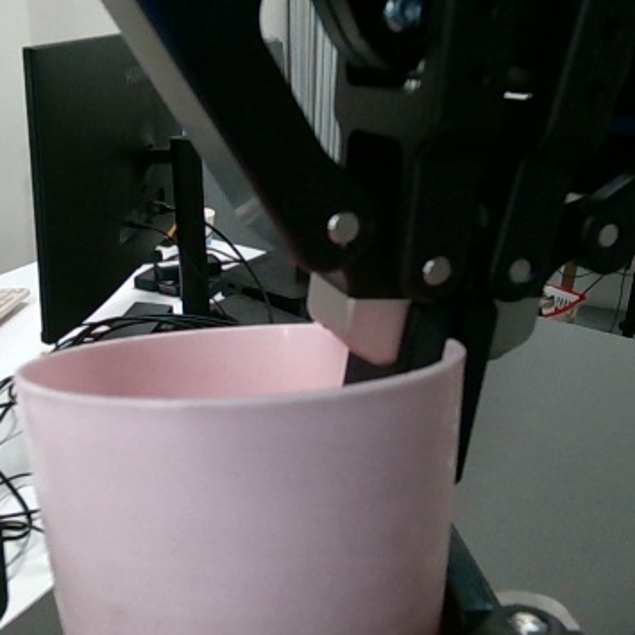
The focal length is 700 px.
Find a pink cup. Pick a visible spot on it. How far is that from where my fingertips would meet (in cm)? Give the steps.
Where the fingertips would meet: pixel (209, 557), depth ≈ 16.4 cm
Pink cup: pixel (244, 510), depth ≈ 9.3 cm
Forward = object depth − fingertip depth = 9.3 − 16.4 = -7.1 cm
Right of the fingertips ≈ 0.9 cm
Down from the fingertips ≈ -3.3 cm
Total distance = √(forward² + right² + down²) = √((-7.1)² + 0.9² + (-3.3)²) = 7.9 cm
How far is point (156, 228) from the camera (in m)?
1.043
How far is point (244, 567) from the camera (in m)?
0.095
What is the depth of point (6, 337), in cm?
112.2
